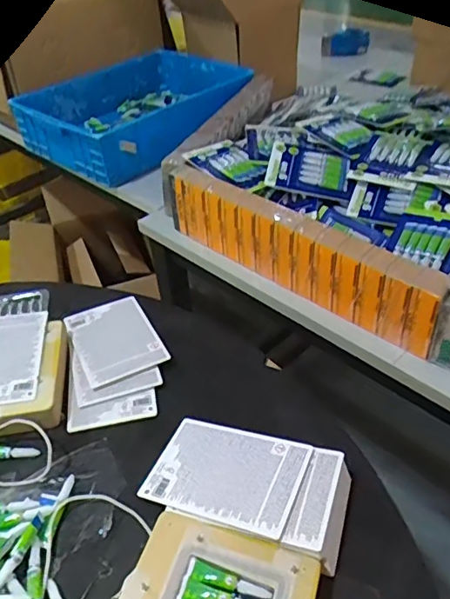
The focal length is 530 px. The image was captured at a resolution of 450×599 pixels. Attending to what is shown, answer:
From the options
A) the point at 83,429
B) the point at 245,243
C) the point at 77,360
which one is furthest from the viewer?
the point at 245,243

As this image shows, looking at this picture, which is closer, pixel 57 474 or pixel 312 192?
pixel 57 474

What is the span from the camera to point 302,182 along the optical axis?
0.91 m

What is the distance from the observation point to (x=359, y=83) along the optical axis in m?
1.55

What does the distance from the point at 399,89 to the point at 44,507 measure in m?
1.44

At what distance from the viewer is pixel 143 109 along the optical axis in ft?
4.65

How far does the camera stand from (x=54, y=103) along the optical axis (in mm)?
1333

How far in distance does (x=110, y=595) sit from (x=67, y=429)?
0.719 feet

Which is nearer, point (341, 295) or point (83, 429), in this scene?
point (83, 429)

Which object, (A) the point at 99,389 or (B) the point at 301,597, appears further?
(A) the point at 99,389

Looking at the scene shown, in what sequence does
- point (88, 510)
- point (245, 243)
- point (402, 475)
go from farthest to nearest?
point (402, 475)
point (245, 243)
point (88, 510)

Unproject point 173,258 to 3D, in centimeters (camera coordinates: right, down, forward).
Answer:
(-10.5, -8.4, 108.4)

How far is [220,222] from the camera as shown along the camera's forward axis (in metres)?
0.89

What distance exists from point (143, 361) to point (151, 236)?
35.9cm

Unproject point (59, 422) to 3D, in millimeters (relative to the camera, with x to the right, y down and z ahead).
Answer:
(-211, 157, 671)

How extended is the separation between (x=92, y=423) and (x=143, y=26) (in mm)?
1212

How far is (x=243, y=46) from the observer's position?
152.3 cm

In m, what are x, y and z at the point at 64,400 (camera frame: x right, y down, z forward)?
(-0.212, 0.134, 0.697)

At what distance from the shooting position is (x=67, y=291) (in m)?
0.89

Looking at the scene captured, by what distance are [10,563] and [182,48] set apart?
4.758 ft

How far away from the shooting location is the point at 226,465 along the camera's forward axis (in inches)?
23.12

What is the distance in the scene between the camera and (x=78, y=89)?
4.509ft

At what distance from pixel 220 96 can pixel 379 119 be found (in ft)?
1.33
